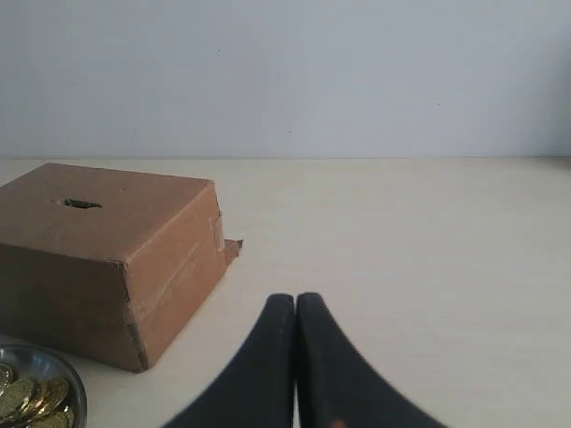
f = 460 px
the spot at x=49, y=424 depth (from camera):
13 inches
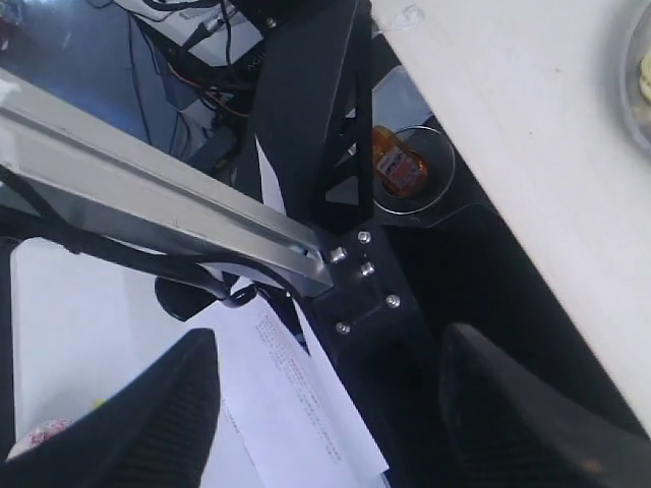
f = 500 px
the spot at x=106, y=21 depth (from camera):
94 inches
